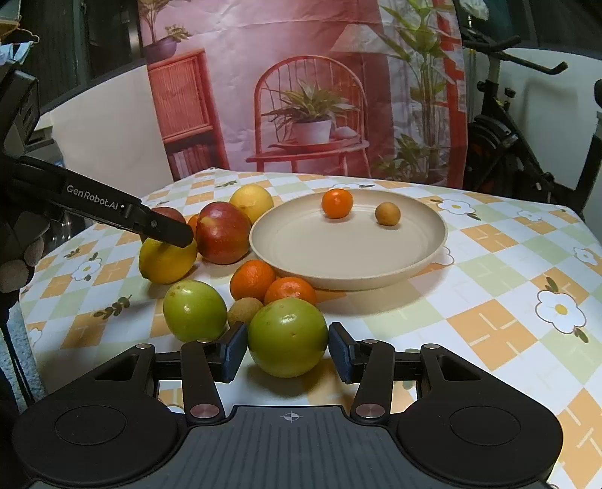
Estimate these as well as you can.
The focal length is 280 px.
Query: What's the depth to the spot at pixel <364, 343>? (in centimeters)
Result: 10.2 cm.
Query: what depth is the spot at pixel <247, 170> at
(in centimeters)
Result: 96.4 cm.
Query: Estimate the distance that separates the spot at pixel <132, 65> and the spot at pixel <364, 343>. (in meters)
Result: 1.461 m.
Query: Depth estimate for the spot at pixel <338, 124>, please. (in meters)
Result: 0.922 m.
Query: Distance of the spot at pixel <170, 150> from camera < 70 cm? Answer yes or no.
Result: No.
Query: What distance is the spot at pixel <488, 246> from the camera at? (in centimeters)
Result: 24.4 cm.
